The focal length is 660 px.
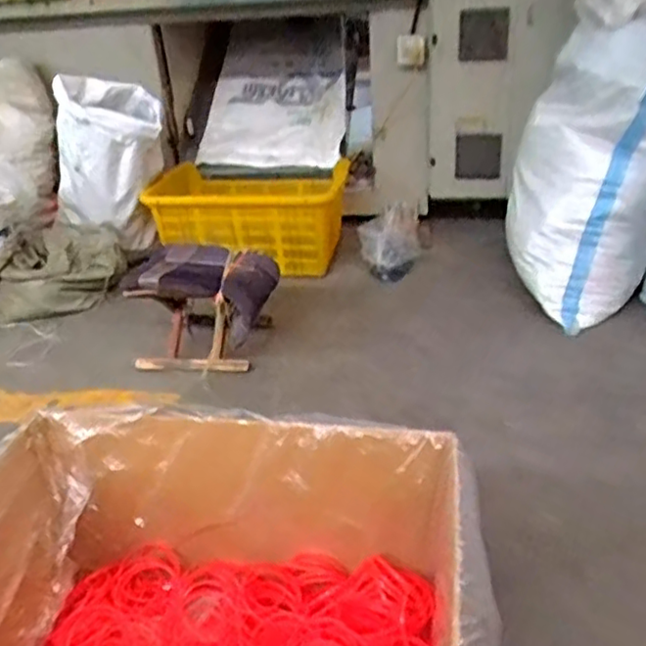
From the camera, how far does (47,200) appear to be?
215.2 centimetres

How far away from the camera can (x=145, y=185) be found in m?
1.98

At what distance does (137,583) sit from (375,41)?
1817 millimetres

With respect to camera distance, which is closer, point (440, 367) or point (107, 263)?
point (440, 367)

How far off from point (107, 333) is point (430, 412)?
0.89 meters

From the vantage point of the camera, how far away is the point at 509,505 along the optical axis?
118.4 centimetres

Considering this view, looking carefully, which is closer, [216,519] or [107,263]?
[216,519]

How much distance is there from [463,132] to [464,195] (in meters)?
0.21

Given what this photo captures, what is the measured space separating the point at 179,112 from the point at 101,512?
5.294 feet

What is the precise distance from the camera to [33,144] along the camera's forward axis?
216.8 centimetres

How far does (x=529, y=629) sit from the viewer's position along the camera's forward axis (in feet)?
3.16

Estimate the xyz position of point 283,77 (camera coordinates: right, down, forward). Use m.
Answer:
(-0.148, -0.918, 2.471)

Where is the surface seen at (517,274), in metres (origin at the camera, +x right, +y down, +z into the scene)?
(0.563, -0.140, 1.914)

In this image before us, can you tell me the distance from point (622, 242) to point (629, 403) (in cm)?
49.6

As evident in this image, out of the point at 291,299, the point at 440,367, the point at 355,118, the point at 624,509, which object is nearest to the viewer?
the point at 624,509

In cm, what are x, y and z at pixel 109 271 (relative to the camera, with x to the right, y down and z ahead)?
(-60.9, -14.6, 187.9)

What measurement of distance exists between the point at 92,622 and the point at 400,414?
0.78 m

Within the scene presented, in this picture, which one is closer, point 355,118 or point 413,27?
point 413,27

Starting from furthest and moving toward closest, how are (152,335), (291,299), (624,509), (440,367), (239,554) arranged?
(291,299)
(152,335)
(440,367)
(624,509)
(239,554)

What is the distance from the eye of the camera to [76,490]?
91.4 cm

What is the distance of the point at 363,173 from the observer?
2247 millimetres

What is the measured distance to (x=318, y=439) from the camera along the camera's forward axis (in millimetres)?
862

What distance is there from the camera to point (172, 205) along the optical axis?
75.21 inches
